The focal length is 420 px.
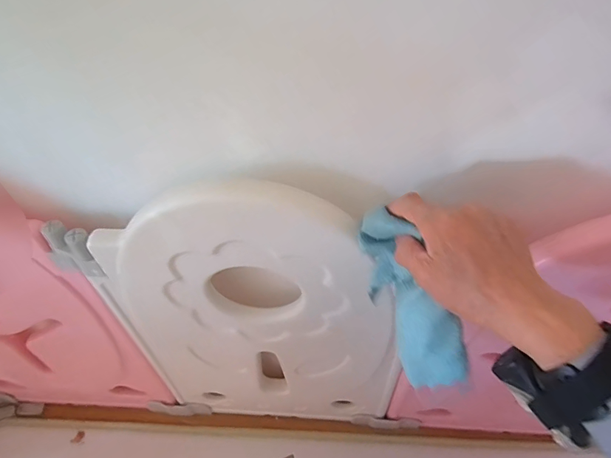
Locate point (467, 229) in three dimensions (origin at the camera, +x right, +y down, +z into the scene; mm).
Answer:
(118, 0, 305)

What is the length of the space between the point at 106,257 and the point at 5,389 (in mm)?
573

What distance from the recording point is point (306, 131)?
0.423 meters

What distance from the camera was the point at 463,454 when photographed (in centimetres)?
76.1

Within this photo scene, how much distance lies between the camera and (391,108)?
0.423 meters

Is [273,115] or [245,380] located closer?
[273,115]

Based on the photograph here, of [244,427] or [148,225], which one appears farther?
[244,427]

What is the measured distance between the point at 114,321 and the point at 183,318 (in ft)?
0.379

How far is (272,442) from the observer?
0.787 metres

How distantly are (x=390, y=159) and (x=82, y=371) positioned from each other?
25.44 inches

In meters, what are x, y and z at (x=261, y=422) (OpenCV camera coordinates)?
(-0.086, 0.374, 0.809)

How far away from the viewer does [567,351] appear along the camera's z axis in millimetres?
260

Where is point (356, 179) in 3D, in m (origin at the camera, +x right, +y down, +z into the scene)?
(0.052, -0.051, 0.427)

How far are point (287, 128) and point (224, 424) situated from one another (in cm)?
63.0

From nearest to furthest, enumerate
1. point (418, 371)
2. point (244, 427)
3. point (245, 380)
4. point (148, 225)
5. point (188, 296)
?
1. point (418, 371)
2. point (148, 225)
3. point (188, 296)
4. point (245, 380)
5. point (244, 427)

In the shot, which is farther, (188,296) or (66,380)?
(66,380)

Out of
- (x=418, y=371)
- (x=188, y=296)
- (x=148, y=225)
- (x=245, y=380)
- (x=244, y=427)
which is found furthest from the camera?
(x=244, y=427)

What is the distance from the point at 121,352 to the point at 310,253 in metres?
0.413

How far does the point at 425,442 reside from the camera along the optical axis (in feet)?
2.562

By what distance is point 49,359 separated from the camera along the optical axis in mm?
693

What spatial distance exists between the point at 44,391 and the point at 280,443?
47.7 centimetres

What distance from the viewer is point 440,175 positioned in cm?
42.3

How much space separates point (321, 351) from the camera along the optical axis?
1.954 ft
